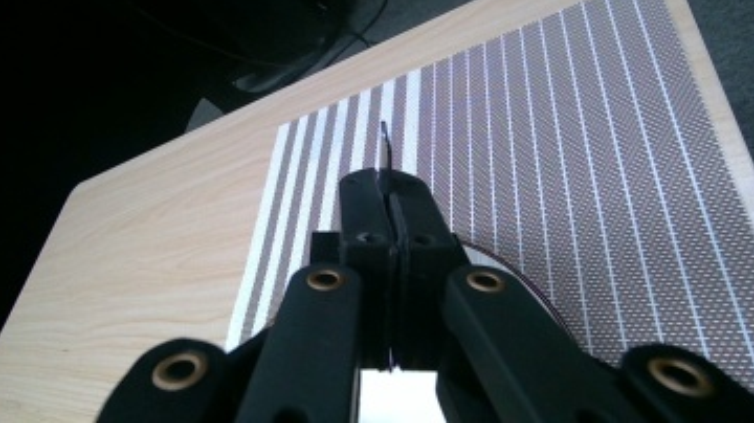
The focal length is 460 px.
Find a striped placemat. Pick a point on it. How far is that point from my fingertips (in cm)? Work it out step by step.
Where the fingertips would meet: pixel (368, 198), depth ≈ 11.2 cm
Striped placemat: pixel (553, 135), depth ≈ 25.2 cm
Forward = object depth - fingertip depth = 25.2 - 11.2 = 14.0 cm
Right of the fingertips ≈ 11.4 cm
Down from the fingertips ≈ -2.7 cm
Distance = √(forward² + right² + down²) = √(14.0² + 11.4² + (-2.7)²) = 18.3 cm
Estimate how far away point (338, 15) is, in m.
1.767
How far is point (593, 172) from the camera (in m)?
0.229
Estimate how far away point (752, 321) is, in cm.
16.6
